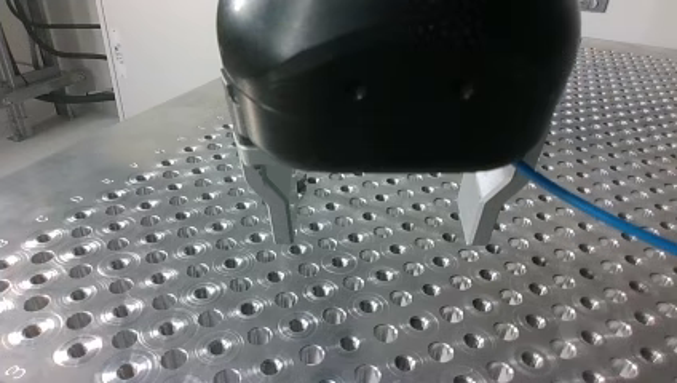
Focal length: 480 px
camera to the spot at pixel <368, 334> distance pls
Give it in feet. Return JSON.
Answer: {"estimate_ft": 0.6}
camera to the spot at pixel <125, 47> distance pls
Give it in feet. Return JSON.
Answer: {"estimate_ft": 5.1}
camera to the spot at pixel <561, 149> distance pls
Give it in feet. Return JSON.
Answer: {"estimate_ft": 1.1}
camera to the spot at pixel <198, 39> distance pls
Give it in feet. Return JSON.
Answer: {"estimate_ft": 4.7}
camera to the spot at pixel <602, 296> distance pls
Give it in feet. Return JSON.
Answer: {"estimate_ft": 0.7}
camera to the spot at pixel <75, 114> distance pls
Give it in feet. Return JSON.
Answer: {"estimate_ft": 6.5}
